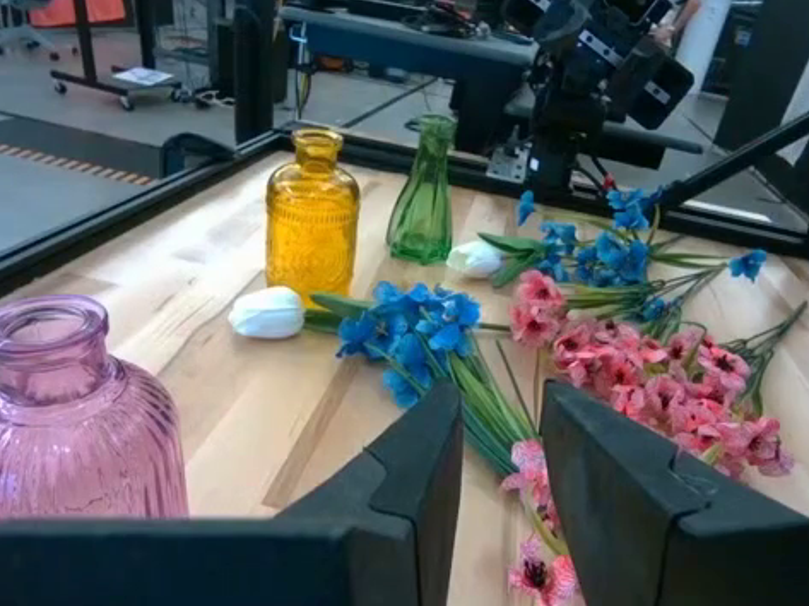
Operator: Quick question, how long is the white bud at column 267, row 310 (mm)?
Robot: 47 mm
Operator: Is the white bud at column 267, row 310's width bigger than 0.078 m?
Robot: no
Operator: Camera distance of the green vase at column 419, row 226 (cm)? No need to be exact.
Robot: 51 cm
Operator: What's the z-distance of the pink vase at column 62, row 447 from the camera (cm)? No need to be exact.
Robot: 15 cm
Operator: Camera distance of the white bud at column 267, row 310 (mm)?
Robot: 360 mm
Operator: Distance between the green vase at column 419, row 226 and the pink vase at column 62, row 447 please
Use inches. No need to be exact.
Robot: 15 in
